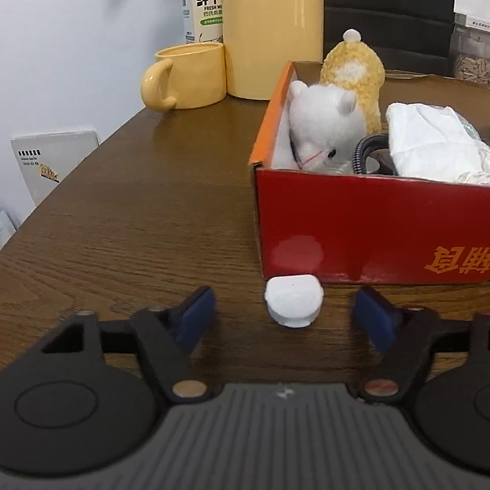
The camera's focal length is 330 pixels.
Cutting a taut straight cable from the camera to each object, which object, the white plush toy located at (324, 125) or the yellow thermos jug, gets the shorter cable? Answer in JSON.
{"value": "the white plush toy"}
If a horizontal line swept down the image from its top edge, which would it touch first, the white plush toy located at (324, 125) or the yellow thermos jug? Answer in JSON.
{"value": "the yellow thermos jug"}
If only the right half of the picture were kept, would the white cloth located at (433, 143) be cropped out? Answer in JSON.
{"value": "no"}
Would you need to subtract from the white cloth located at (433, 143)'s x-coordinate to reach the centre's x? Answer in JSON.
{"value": "yes"}
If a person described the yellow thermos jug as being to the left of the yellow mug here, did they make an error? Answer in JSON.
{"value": "yes"}
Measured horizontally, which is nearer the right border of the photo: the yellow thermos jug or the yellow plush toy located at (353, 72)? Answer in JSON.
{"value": "the yellow plush toy"}
